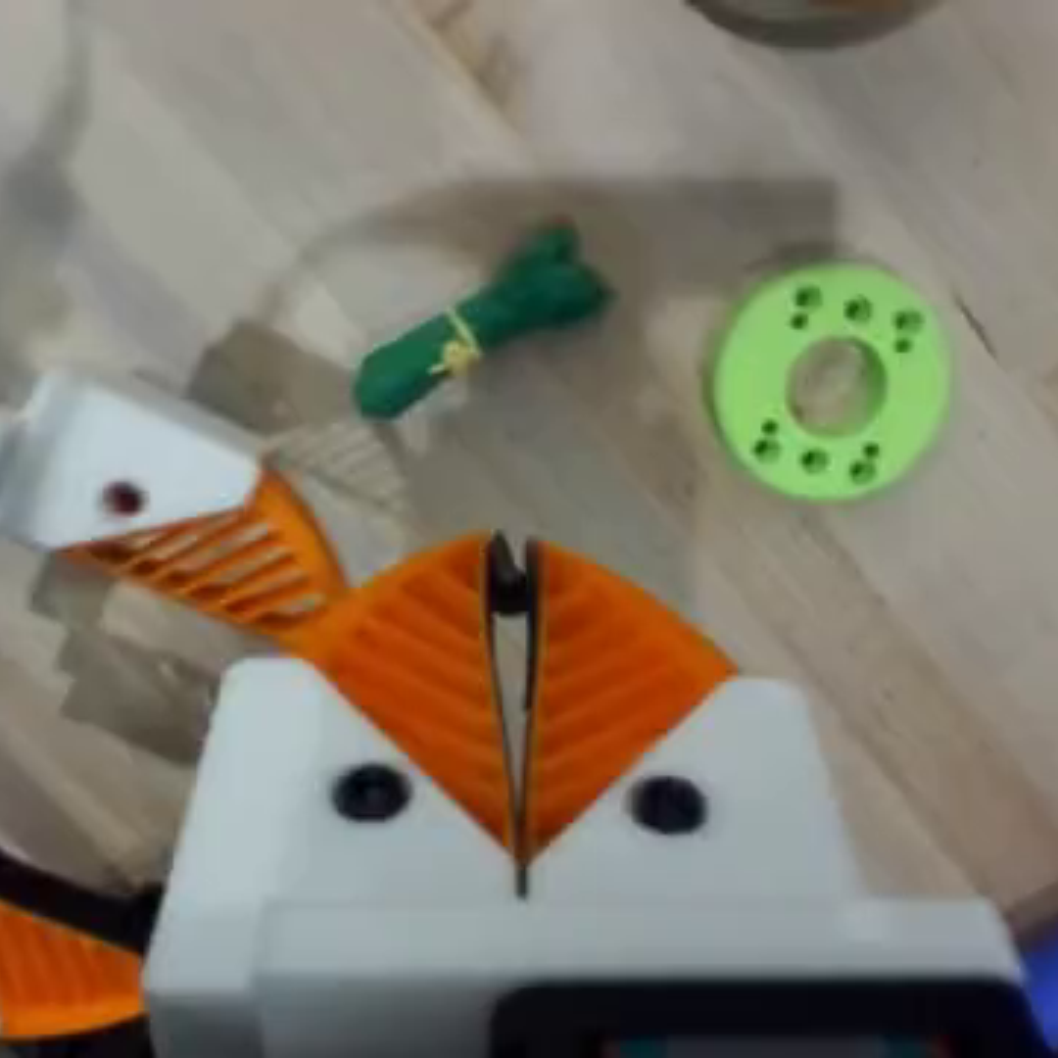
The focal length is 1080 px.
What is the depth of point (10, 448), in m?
0.235
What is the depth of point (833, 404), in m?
0.417
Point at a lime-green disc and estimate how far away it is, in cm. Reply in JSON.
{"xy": [827, 304], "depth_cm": 39.0}
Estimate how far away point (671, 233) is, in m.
0.402
